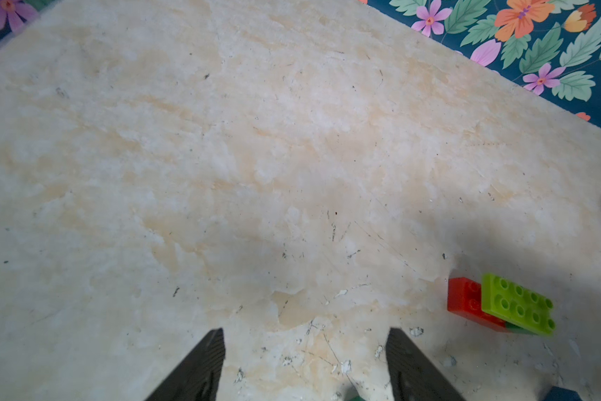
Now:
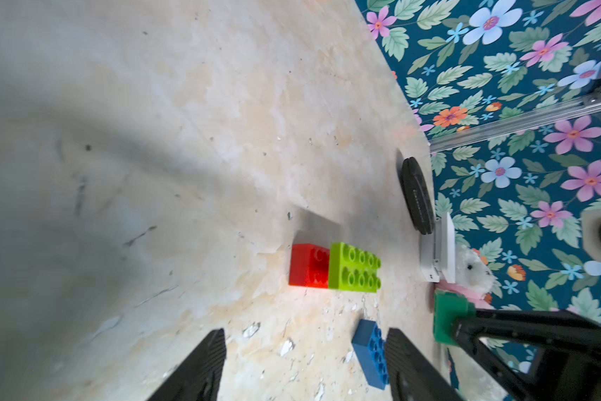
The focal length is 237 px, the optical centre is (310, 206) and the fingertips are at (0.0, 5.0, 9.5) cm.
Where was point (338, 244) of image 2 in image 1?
[489, 275]
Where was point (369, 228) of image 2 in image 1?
[556, 285]
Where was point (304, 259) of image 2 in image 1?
[459, 290]
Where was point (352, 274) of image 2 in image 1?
[505, 300]
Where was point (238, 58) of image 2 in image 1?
[399, 157]
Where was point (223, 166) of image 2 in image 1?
[392, 220]
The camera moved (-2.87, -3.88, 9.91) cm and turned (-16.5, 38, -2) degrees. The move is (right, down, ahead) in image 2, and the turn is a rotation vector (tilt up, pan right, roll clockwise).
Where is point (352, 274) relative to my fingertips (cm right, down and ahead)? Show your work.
Match in image 1: (505, 300)
Lens distortion: small
With the camera's turn undone = (505, 300) rotated by (16.5, -38, 2) degrees = (310, 216)
Disparity in y = 216 − 274 = -58 px
Pixels from centre = 216 − 206 = 10 px
Depth = (focal length × move down − pixels from centre × move ahead) / disparity = (237 × (-3.88) − 10 × 9.91) / (-58) = (-919.56 − 99.1) / (-58) = -1018.66 / (-58) = 17.6 cm
Right of the camera ≈ 3.1 cm
Down from the camera ≈ 4.8 cm
Offset = (right, down, depth) − fingertips = (3.1, 4.8, 17.6) − (0.0, 5.0, 9.5) = (3.1, -0.2, 8.1) cm
Would the fingertips close on that exact spot? no
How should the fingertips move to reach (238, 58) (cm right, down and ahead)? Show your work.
Match in image 1: (399, 157)
Lens distortion: small, but non-square pixels can throw off triangulation
Estimated depth ≈ 18.3 cm
Right of the camera ≈ -5.5 cm
Down from the camera ≈ -10.8 cm
Offset = (right, down, depth) − fingertips = (-5.5, -10.8, 18.3) − (0.0, 5.0, 9.5) = (-5.5, -15.8, 8.8) cm
Would the fingertips close on that exact spot? no
